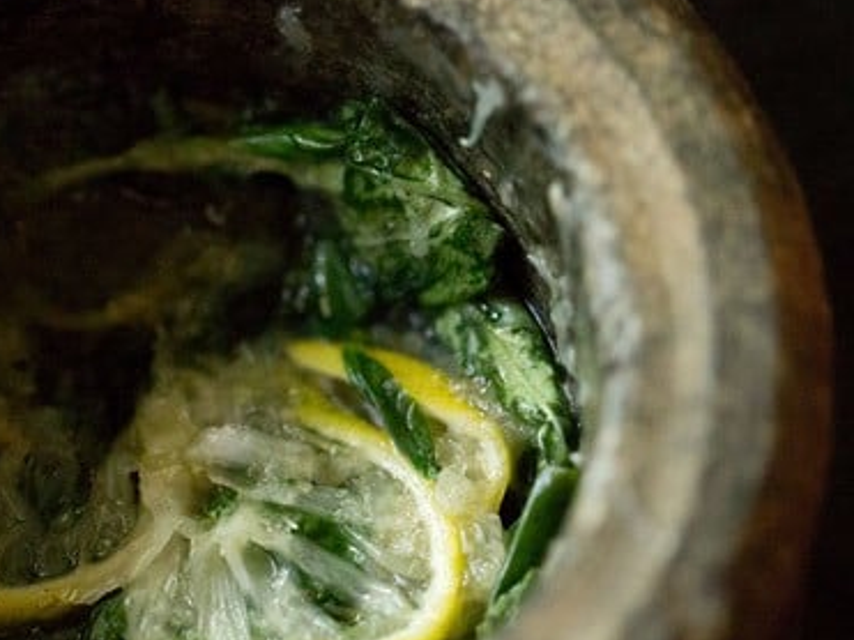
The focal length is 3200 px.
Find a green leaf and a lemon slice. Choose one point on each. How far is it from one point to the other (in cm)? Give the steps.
Green leaf: at (364, 210), depth ≈ 45.1 cm
Lemon slice: at (279, 565), depth ≈ 45.0 cm
Gap in the image plane ≈ 5.1 cm
Depth gap = 45.1 - 45.0 = 0.1 cm
Straight-line distance = sqrt(gap in the image plane^2 + depth gap^2) = sqrt(5.1^2 + 0.1^2) = 5.1 cm
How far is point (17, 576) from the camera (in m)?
0.463
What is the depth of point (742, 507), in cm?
38.0
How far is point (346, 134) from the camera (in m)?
0.449
